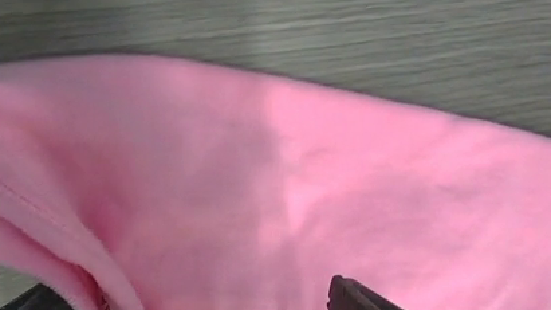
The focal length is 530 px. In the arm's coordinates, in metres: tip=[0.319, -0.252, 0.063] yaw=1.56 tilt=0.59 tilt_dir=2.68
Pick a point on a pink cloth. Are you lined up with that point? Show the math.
Pink cloth: pixel (205, 196)
Where the gripper would land: (172, 233)
Offset right in the image ≈ 0.012 m
Offset up in the image ≈ 0.013 m
Image right, in the arm's axes = (cos(yaw), sin(yaw)) = (cos(1.56), sin(1.56)) = (0.011, 1.000)
Image up, in the arm's axes = (-sin(yaw), cos(yaw)) = (-1.000, 0.011)
Move = offset right · image right + offset up · image up = 0.012 · (0.011, 1.000) + 0.013 · (-1.000, 0.011) = (-0.013, 0.012) m
Target = tip + move = (0.319, -0.252) + (-0.013, 0.012) = (0.306, -0.240) m
Distance to move = √((-0.013)² + 0.012²) = 0.018 m
Lined up (within 0.02 m)? 0.018 < 0.02, so yes
